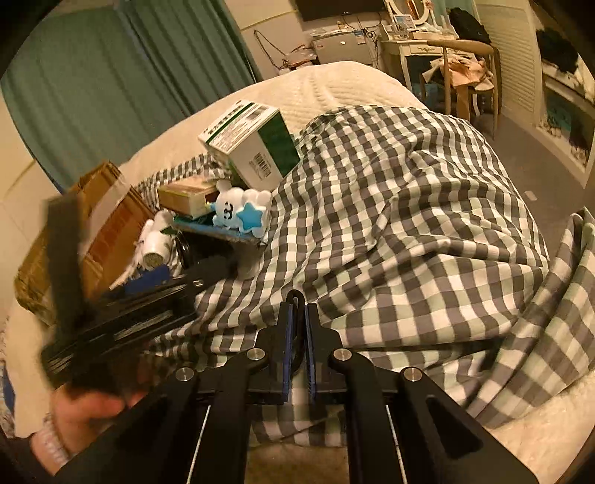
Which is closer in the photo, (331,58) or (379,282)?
(379,282)

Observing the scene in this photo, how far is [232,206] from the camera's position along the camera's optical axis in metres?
0.223

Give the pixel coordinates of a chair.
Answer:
(466, 46)

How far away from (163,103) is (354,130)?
230.8 cm

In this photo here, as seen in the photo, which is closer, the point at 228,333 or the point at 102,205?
the point at 228,333

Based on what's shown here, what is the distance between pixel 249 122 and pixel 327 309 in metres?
0.195

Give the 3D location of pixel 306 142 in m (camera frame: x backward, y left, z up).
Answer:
(-0.277, -0.012, 0.140)

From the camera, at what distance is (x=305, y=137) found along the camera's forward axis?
0.932 feet

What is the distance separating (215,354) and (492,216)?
253 mm

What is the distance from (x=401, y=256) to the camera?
133mm

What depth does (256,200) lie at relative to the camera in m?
0.225

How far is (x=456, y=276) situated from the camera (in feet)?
0.358

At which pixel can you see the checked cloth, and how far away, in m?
(409, 223), 0.168 m

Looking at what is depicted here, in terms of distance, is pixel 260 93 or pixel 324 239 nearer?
pixel 324 239

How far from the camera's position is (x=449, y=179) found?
150 mm

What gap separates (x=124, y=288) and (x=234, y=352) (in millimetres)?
120

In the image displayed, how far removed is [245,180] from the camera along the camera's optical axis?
239mm

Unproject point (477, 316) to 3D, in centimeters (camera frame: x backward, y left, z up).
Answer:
(-9.0, -9.6, -3.5)

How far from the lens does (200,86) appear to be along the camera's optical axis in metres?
1.700
